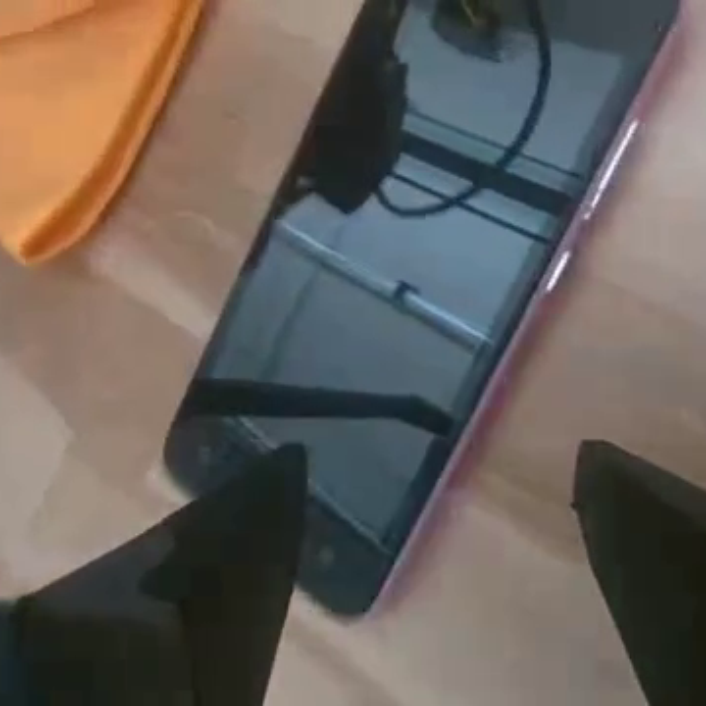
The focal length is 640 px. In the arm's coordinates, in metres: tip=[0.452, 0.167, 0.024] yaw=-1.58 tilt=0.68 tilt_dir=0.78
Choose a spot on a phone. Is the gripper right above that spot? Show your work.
Phone: at (381, 310)
Spot straight below the gripper: (490, 456)
Offset right in the image ~ -0.023 m
Offset up in the image ~ 0.032 m
Image right, in the arm's axes = (cos(yaw), sin(yaw)) = (cos(-1.58), sin(-1.58)) = (-0.009, -1.000)
Image up, in the arm's axes = (-sin(yaw), cos(yaw)) = (1.000, -0.009)
Move = offset right * image right + offset up * image up = -0.023 * (-0.009, -1.000) + 0.032 * (1.000, -0.009) = (0.032, 0.023) m
Goal = tip + move = (0.452, 0.167) + (0.032, 0.023) = (0.484, 0.190) m
Distance to move = sqrt(0.032**2 + 0.023**2) = 0.039 m
Lined up (within 0.02 m)? 0.039 >= 0.02, so no
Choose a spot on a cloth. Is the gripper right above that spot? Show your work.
Cloth: at (14, 87)
Spot straight below the gripper: (490, 456)
Offset right in the image ~ -0.150 m
Offset up in the image ~ 0.113 m
Image right, in the arm's axes = (cos(yaw), sin(yaw)) = (cos(-1.58), sin(-1.58)) = (-0.009, -1.000)
Image up, in the arm's axes = (-sin(yaw), cos(yaw)) = (1.000, -0.009)
Move = offset right * image right + offset up * image up = -0.150 * (-0.009, -1.000) + 0.113 * (1.000, -0.009) = (0.114, 0.149) m
Goal = tip + move = (0.452, 0.167) + (0.114, 0.149) = (0.566, 0.316) m
Distance to move = sqrt(0.114**2 + 0.149**2) = 0.188 m
Lined up (within 0.02 m)? 0.188 >= 0.02, so no
